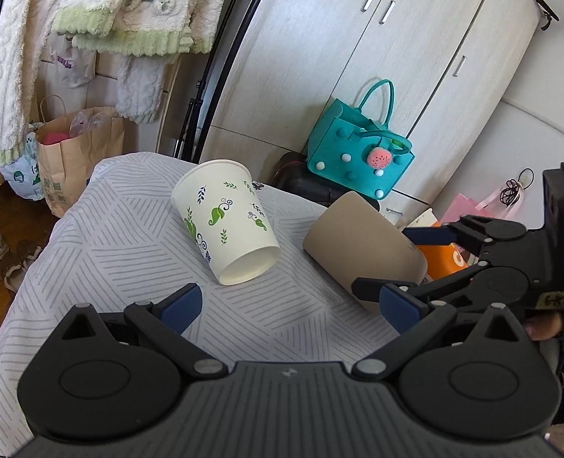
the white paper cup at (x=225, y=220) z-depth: 191 mm
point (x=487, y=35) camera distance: 645 mm
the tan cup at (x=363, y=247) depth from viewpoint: 230 mm
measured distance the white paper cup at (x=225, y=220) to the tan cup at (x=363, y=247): 118 mm
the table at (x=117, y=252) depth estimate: 187 mm
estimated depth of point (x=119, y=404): 42 mm
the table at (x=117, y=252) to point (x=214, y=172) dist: 100 mm
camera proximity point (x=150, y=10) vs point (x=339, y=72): Point (x=150, y=10)
